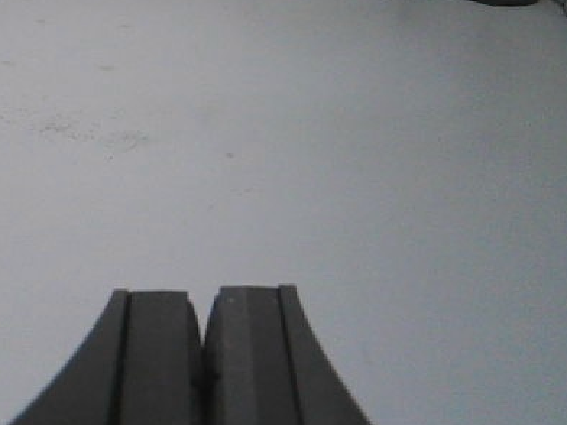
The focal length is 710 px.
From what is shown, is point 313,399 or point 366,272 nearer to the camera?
point 313,399

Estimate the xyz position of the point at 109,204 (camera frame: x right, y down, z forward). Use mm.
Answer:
(-410, -18, 1674)

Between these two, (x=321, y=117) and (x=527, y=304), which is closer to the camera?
(x=527, y=304)

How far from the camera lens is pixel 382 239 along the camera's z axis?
5.457 ft

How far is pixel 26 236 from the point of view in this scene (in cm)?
153.7

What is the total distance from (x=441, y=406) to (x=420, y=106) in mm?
1244

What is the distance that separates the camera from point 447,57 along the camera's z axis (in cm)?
269.4

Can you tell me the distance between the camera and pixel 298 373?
0.395 ft

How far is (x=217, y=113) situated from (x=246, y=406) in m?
2.070

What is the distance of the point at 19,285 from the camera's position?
140.1cm

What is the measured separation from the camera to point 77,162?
5.995 feet

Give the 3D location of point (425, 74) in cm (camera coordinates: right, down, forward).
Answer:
(49.5, -48.2, 253.4)

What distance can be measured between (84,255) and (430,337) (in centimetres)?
71.2

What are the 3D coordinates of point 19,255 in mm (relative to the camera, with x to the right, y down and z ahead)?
(-554, 92, 1481)

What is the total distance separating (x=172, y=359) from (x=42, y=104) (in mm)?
2125

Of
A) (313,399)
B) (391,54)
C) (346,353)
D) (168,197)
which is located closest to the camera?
(313,399)

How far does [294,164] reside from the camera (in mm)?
1921

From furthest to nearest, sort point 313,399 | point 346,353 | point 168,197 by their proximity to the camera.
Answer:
point 168,197 > point 346,353 > point 313,399

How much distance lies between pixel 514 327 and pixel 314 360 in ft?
4.639

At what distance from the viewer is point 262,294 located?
0.493ft

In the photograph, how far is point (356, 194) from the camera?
181.6cm

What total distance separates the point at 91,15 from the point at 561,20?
1.984m
